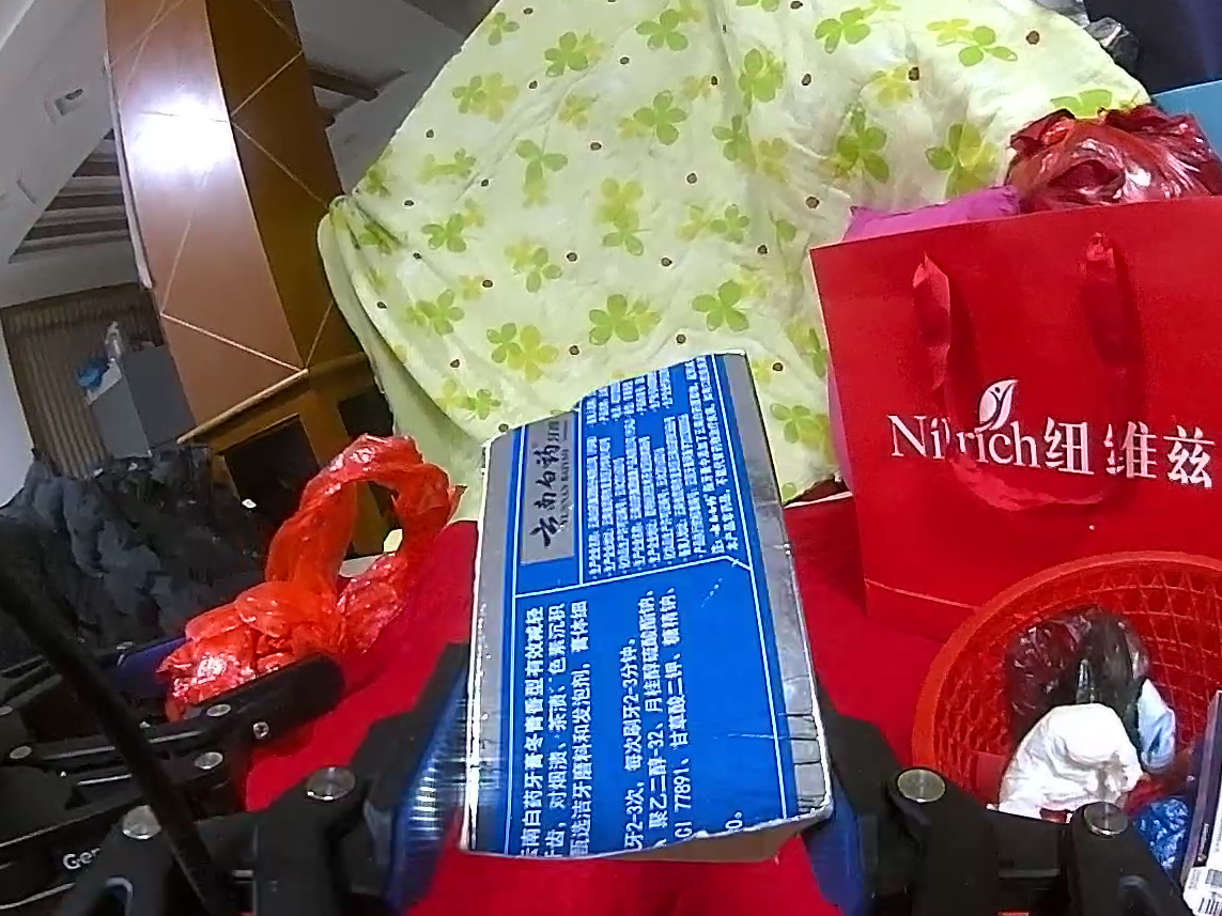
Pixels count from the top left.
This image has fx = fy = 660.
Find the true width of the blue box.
Approximately 5.3 centimetres
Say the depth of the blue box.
Approximately 9.7 centimetres
